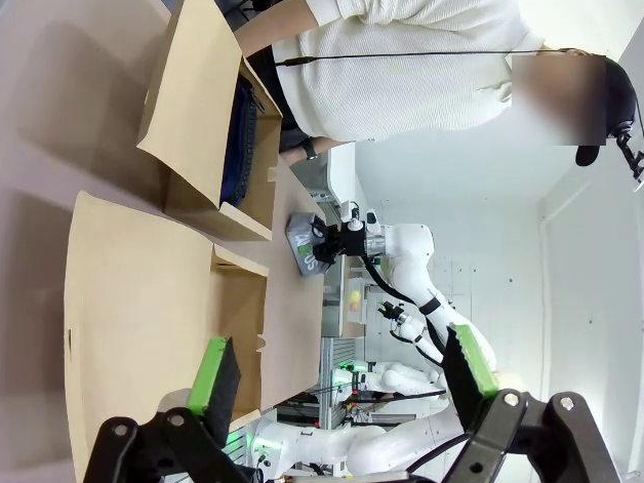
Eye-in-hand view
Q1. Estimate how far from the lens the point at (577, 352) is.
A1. Roughly 2271 millimetres

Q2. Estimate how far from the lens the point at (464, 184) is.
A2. Roughly 3318 millimetres

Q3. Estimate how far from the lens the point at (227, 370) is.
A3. Roughly 122 millimetres

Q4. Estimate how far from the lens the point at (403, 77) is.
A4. Roughly 750 millimetres

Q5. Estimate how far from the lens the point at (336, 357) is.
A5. Roughly 2156 millimetres

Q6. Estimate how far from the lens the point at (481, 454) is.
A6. Roughly 72 millimetres

